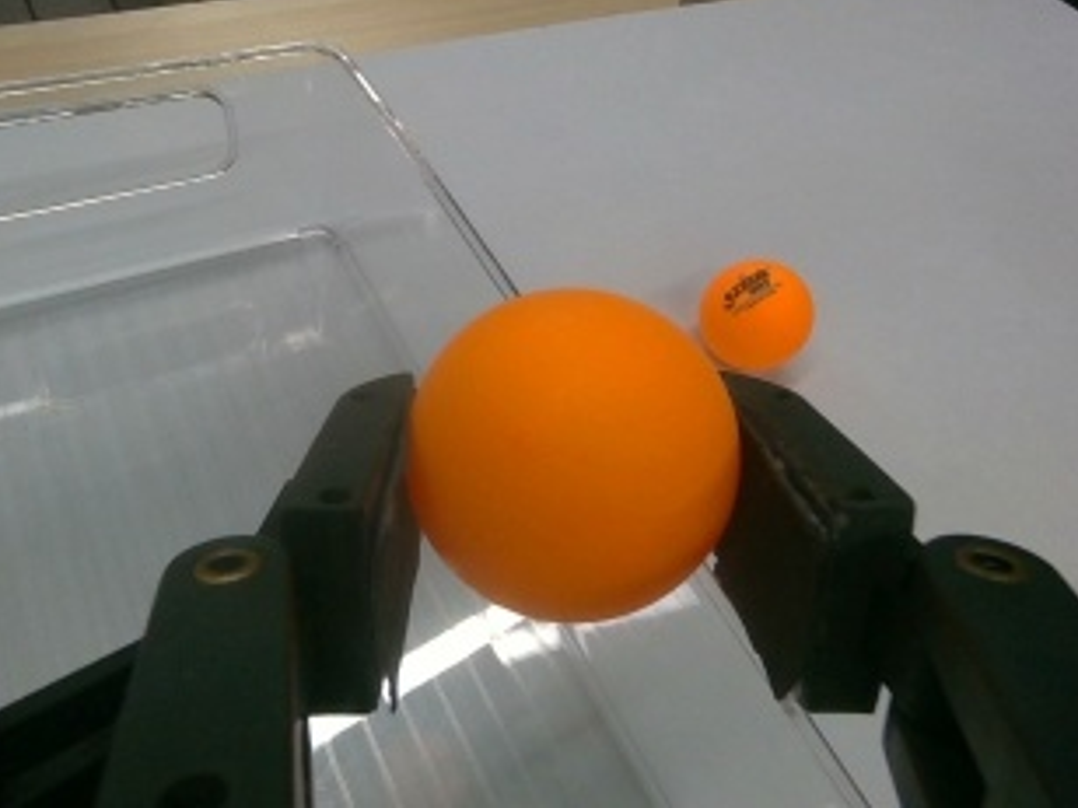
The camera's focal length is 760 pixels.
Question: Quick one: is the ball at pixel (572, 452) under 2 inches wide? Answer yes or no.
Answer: yes

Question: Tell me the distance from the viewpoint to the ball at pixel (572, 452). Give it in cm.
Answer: 7.0

